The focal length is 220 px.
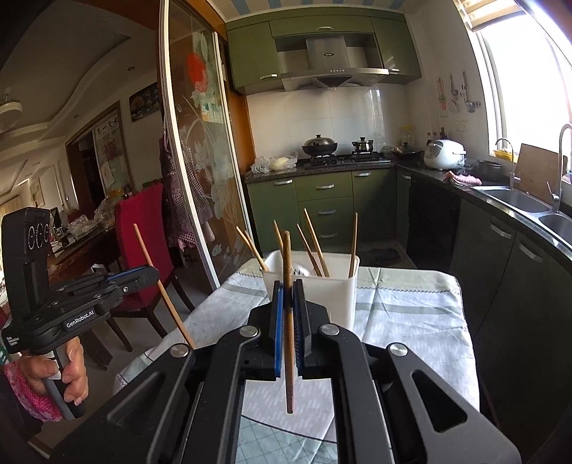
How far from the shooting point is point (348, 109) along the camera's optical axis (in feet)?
6.320

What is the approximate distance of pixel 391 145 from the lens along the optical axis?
2.014m

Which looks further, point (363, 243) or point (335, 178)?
point (363, 243)

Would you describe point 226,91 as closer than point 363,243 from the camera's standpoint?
Yes

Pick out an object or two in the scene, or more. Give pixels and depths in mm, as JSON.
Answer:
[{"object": "holder", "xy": [340, 296], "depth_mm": 289}]

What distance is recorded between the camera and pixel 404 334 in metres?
0.332

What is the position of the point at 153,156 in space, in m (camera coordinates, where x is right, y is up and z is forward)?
(-1.675, 1.022, 2.339)

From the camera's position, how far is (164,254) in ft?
4.054

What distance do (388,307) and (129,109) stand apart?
335.4 cm

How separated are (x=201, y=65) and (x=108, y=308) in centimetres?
153.4

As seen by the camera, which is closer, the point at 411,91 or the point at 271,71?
the point at 271,71

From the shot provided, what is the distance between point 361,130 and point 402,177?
2.638 feet

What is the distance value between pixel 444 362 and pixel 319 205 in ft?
5.415

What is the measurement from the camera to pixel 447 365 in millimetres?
239

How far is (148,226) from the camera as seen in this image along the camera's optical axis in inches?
40.70

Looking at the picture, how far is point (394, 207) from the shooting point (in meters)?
1.768

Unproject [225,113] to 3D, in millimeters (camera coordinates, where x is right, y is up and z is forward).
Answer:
(-452, 936, 1462)

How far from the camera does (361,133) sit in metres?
2.010
